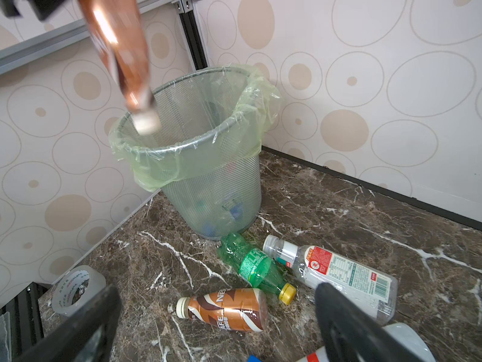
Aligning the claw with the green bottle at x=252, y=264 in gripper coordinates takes 6.4 cm right and 20.4 cm down.
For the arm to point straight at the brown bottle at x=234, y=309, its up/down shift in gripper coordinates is 23.3 cm down.
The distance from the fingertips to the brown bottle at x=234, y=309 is 27.4 cm.
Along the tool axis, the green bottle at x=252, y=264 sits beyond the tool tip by 20.2 cm.
